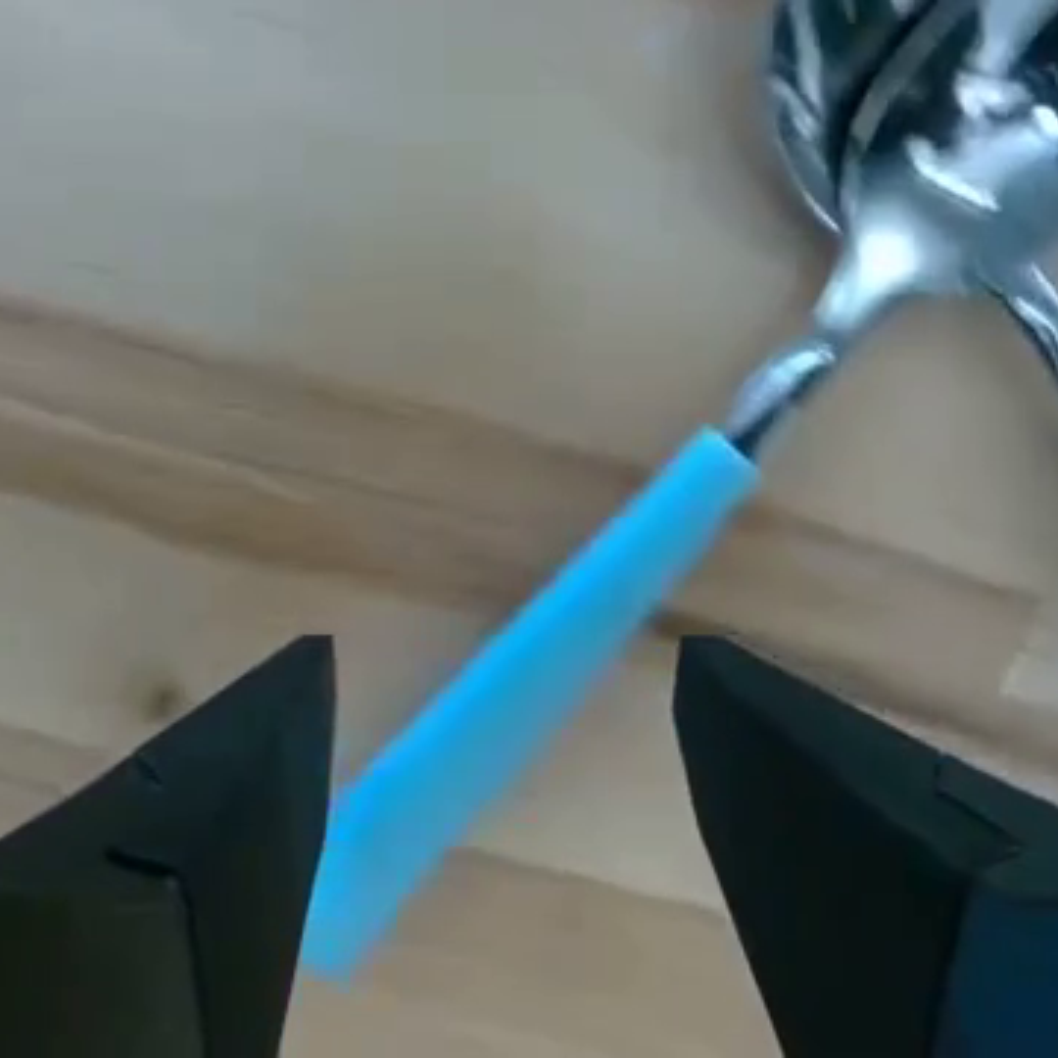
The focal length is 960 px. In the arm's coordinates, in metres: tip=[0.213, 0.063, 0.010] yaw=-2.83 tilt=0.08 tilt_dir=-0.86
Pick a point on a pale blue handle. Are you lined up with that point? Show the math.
Pale blue handle: pixel (486, 724)
Where the gripper would land: (524, 637)
Offset right in the image ≈ -0.004 m
Offset up in the image ≈ -0.012 m
Image right, in the arm's axes = (cos(yaw), sin(yaw)) = (cos(-2.83), sin(-2.83)) = (-0.952, -0.307)
Image up, in the arm's axes = (-sin(yaw), cos(yaw)) = (0.307, -0.952)
Move = offset right · image right + offset up · image up = -0.004 · (-0.952, -0.307) + (-0.012) · (0.307, -0.952) = (0.000, 0.013) m
Goal = tip + move = (0.213, 0.063) + (0.000, 0.013) = (0.213, 0.076) m
Length of the move = √(0.000² + 0.013²) = 0.013 m
Lined up (within 0.02 m)? 0.013 < 0.02, so yes
